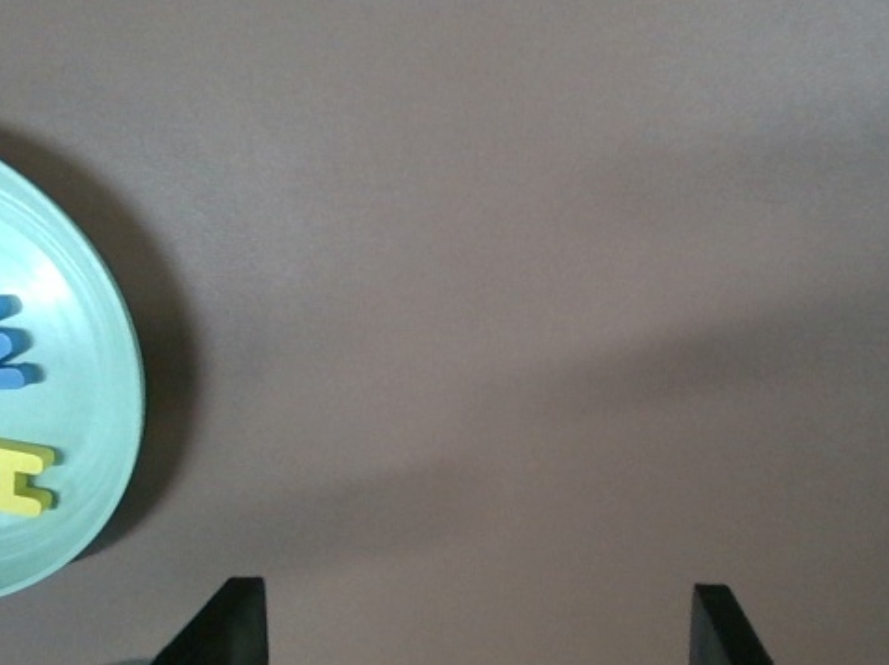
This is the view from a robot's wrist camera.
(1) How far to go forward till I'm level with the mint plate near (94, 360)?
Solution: 138 mm
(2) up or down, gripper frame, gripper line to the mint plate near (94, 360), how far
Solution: up: 45 mm
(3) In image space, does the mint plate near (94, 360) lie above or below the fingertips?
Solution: above
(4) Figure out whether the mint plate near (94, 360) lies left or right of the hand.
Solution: left
